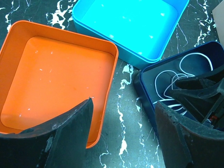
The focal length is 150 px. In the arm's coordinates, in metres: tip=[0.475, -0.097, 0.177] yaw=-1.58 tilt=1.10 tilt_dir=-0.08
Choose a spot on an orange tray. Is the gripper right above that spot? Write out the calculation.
Orange tray: pixel (59, 80)
Going straight down, the gripper lands at: (111, 111)
Offset right in the picture ~ -0.104 m
Offset up in the picture ~ 0.058 m
Picture right, in the arm's axes = (cos(yaw), sin(yaw)) = (cos(-1.58), sin(-1.58)) = (-0.009, -1.000)
Picture up, in the arm's axes = (-sin(yaw), cos(yaw)) = (1.000, -0.009)
Move = offset right * picture right + offset up * picture up = -0.104 * (-0.009, -1.000) + 0.058 * (1.000, -0.009) = (0.059, 0.103) m
Goal = tip + move = (0.475, -0.097) + (0.059, 0.103) = (0.534, 0.006) m
Length of the move = sqrt(0.059**2 + 0.103**2) = 0.119 m
Lined up (within 0.02 m)? 0.119 >= 0.02, so no
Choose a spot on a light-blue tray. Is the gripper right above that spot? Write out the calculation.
Light-blue tray: pixel (133, 21)
Going straight down, the gripper lands at: (111, 111)
Offset right in the picture ~ 0.043 m
Offset up in the picture ~ 0.202 m
Picture right, in the arm's axes = (cos(yaw), sin(yaw)) = (cos(-1.58), sin(-1.58)) = (-0.009, -1.000)
Picture up, in the arm's axes = (-sin(yaw), cos(yaw)) = (1.000, -0.009)
Move = offset right * picture right + offset up * picture up = 0.043 * (-0.009, -1.000) + 0.202 * (1.000, -0.009) = (0.202, -0.045) m
Goal = tip + move = (0.475, -0.097) + (0.202, -0.045) = (0.677, -0.142) m
Length of the move = sqrt(0.202**2 + (-0.045)**2) = 0.207 m
Lined up (within 0.02 m)? 0.207 >= 0.02, so no
